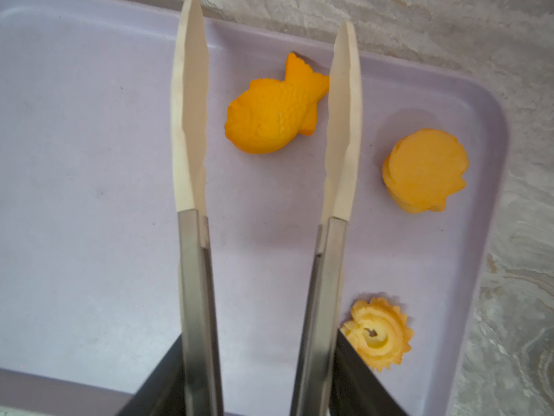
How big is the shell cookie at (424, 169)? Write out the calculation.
Actual span ≈ 4.0 cm
Opposite edges: (396, 144), (452, 194)
Span in pixels = sqrt((452 - 396)^2 + (194 - 144)^2) = 75 px
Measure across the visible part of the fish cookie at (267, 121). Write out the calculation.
Actual span ≈ 5.5 cm
Opposite edges: (240, 150), (315, 72)
Span in pixels = sqrt((315 - 240)^2 + (150 - 72)^2) = 108 px
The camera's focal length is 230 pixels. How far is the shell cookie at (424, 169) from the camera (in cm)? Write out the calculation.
Distance = focal length * actual span / span in pixels = 230 * 4.0 / 75 = 12.3 cm
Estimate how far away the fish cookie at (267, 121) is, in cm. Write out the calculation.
Distance = focal length * actual span / span in pixels = 230 * 5.5 / 108 = 11.7 cm
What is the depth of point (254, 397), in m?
0.146
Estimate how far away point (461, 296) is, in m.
0.138
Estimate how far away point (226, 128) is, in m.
0.121
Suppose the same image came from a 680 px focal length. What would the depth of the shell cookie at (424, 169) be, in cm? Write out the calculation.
Distance = focal length * actual span / span in pixels = 680 * 4.0 / 75 = 36.3 cm
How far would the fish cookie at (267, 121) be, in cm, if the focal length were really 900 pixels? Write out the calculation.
Distance = focal length * actual span / span in pixels = 900 * 5.5 / 108 = 45.8 cm
